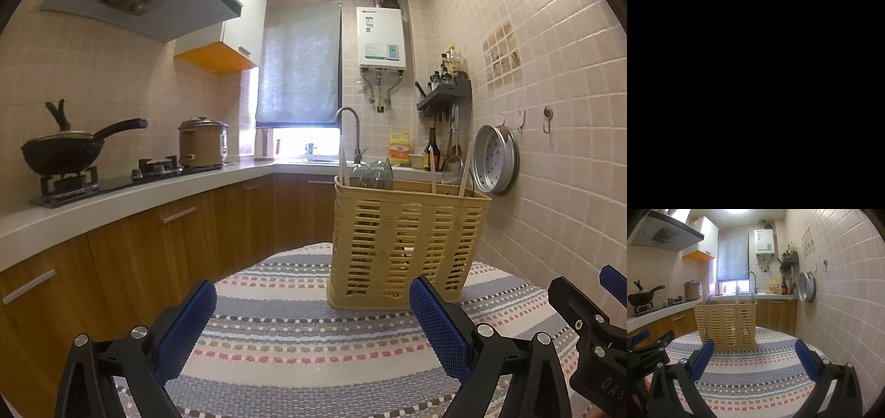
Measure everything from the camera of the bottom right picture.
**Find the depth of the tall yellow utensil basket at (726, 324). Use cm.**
About 26.7 centimeters.

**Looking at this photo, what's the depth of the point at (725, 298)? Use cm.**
About 128.3 centimeters.

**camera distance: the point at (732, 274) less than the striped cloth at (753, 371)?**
No.

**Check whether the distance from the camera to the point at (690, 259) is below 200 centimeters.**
Yes.

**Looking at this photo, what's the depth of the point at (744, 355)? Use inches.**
About 10.7 inches.

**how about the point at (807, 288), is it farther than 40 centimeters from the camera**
Yes.

